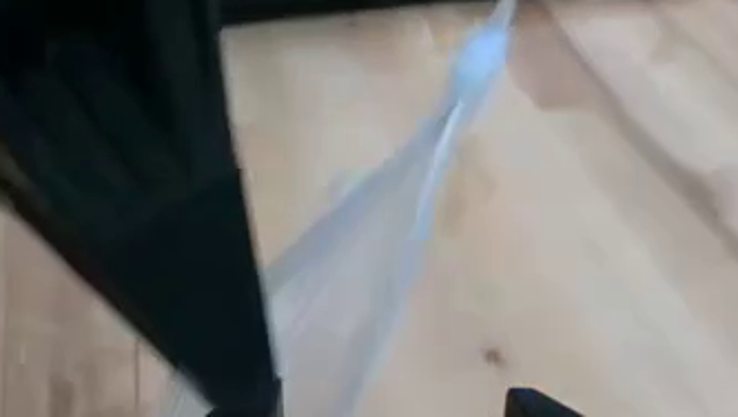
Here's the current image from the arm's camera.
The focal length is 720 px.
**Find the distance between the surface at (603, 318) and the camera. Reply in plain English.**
I'd say 30.3 cm.

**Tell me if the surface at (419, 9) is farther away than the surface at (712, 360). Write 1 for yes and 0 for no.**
1

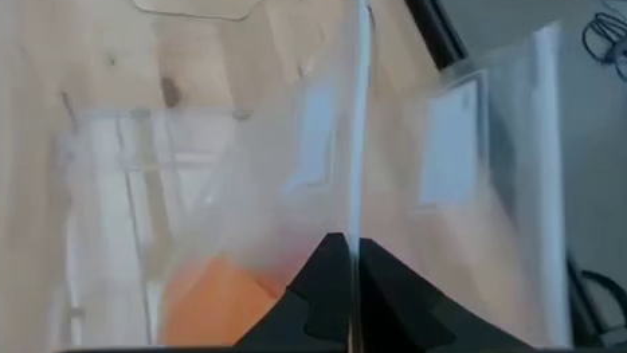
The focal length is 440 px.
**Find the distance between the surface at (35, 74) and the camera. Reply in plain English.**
I'd say 26.1 cm.

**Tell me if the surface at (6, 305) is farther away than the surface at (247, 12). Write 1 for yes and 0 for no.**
0

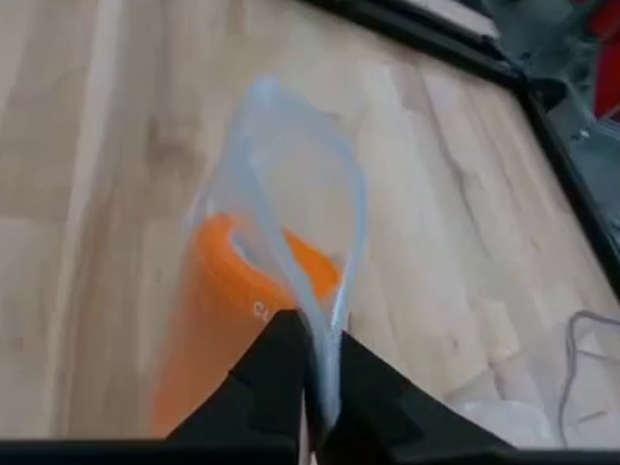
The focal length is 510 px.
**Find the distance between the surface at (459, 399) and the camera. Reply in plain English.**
I'd say 35.9 cm.

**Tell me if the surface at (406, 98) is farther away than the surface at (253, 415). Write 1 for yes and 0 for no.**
1

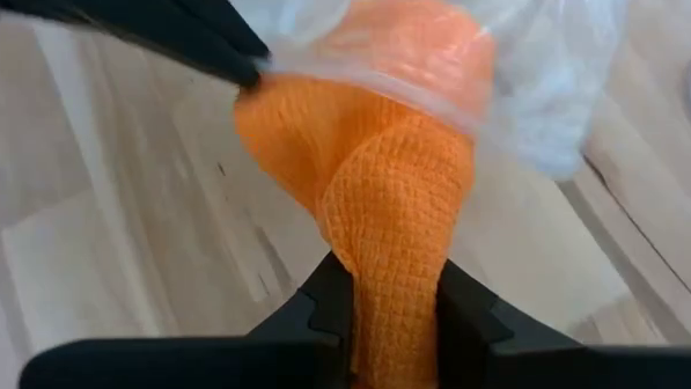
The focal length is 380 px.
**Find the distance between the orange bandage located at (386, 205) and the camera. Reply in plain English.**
I'd say 7.9 cm.

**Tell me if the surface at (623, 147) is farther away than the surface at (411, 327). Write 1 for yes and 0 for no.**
1

